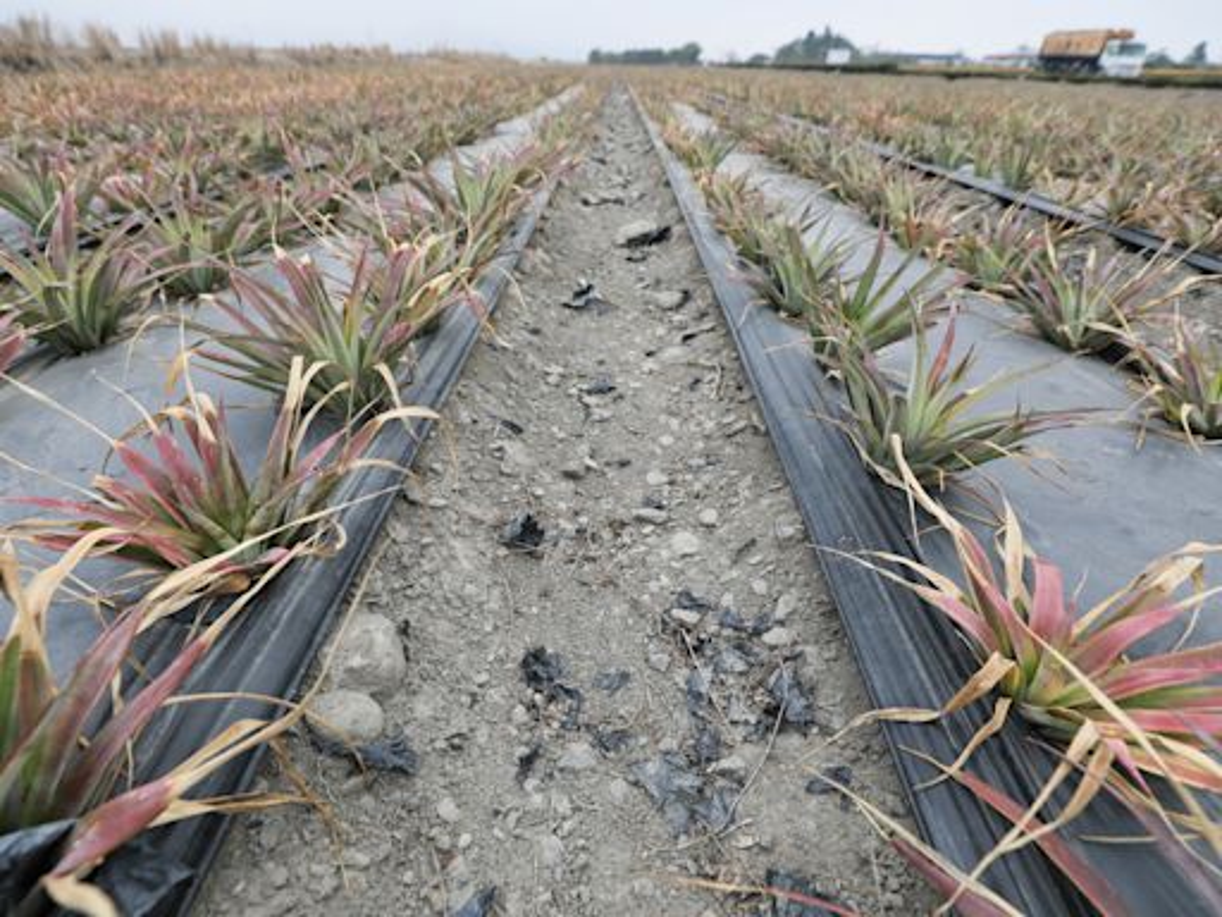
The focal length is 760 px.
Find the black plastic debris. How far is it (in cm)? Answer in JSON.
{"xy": [373, 753], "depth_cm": 78.0}
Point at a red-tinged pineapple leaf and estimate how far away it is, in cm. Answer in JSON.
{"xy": [1122, 638], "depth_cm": 68.7}
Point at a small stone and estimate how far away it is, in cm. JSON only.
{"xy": [371, 655], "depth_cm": 84.1}
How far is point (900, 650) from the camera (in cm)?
81.4
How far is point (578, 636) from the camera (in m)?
1.00
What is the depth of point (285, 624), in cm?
79.0
